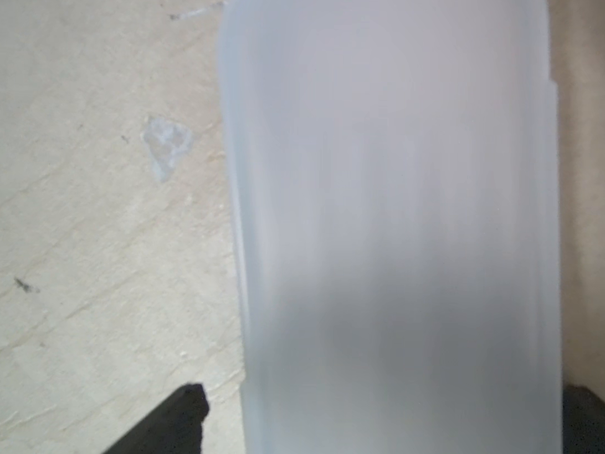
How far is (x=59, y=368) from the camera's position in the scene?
0.495ft

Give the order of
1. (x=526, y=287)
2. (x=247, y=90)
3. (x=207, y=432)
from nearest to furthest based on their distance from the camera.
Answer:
(x=526, y=287), (x=247, y=90), (x=207, y=432)

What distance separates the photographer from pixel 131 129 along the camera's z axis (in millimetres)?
124

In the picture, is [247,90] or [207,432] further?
[207,432]

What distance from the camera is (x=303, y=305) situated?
11.2cm

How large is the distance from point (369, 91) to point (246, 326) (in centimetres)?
7.4

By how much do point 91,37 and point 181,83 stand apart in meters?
0.033

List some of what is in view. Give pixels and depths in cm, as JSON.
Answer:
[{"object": "frosted case", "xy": [391, 157], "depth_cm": 9.5}]

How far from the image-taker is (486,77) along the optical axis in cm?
8.3

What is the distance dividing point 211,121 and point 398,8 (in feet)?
0.196

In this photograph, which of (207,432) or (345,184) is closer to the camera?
(345,184)

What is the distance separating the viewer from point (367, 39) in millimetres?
93

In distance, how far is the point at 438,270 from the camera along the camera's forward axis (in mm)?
96

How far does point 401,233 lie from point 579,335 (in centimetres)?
5.1

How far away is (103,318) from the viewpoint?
14.0 cm

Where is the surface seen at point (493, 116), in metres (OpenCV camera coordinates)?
(0.048, -0.026, 0.084)

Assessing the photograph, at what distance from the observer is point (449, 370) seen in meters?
0.099

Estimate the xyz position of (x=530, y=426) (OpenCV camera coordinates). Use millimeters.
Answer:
(61, 50, 93)
